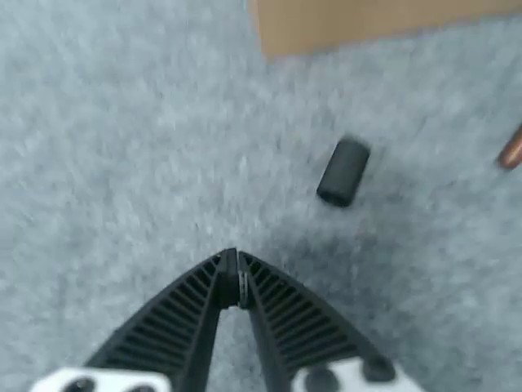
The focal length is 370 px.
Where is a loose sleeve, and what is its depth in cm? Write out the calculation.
Location: (342, 171)
Edge pixels: (331, 203), (357, 140)
Apparent size = sqrt((357 - 331)**2 + (203 - 140)**2) = 68 px
Real size ~ 3.5 cm
Distance from the camera = focal length * real size / apparent size = 370 * 3.5 / 68 = 19.0 cm
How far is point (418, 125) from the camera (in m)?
0.209
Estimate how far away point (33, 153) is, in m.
0.219
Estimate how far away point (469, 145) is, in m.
0.201
